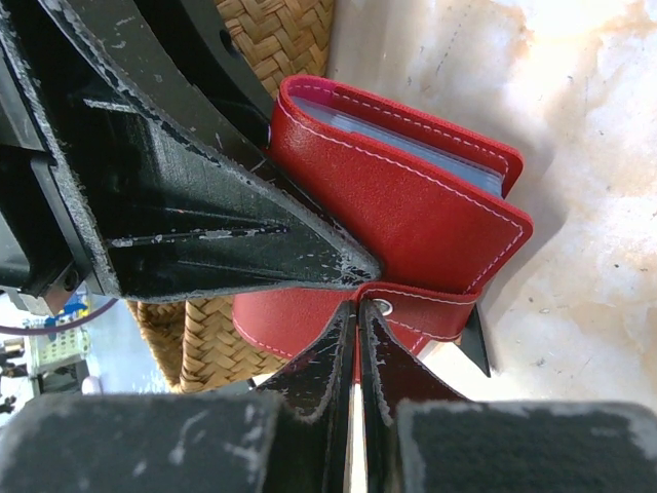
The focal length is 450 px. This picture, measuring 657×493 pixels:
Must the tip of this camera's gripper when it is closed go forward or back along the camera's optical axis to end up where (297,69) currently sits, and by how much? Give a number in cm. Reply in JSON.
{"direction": "forward", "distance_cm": 4.1}

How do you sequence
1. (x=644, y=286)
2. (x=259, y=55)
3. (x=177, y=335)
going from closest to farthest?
(x=644, y=286) < (x=259, y=55) < (x=177, y=335)

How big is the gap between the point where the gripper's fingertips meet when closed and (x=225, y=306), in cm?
9.2

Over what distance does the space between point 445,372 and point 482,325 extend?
0.028 metres

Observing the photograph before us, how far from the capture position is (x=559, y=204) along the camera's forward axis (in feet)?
0.404

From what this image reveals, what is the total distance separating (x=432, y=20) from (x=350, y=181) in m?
0.078

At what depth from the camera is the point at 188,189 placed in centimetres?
12.3

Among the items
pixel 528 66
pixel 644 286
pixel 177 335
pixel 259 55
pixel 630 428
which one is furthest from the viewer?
pixel 177 335

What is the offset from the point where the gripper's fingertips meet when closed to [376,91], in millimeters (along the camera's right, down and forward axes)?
(10, -85, 35)

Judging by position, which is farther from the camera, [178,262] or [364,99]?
[178,262]

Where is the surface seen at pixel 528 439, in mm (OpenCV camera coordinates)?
(14, 14, 30)

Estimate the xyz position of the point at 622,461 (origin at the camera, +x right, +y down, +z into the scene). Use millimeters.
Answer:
(21, 15, 29)

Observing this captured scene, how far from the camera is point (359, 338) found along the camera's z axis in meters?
0.119

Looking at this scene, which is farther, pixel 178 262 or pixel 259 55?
pixel 259 55

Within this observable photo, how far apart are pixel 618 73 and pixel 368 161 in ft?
0.225

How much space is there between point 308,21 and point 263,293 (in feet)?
0.372

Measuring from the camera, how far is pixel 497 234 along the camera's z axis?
0.401 feet

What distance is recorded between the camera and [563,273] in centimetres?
12.4

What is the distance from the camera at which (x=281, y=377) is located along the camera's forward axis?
0.284ft

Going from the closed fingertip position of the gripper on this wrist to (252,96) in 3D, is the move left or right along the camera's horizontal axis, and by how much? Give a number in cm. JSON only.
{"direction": "left", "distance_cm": 3.3}

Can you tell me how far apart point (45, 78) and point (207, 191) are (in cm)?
4.2

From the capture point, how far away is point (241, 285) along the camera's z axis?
0.141 metres

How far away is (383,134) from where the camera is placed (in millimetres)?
125

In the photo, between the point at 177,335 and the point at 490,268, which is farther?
the point at 177,335

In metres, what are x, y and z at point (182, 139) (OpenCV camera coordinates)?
(-0.033, -0.025, 0.105)

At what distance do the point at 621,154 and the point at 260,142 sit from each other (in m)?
0.102

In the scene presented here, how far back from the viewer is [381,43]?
0.585 feet
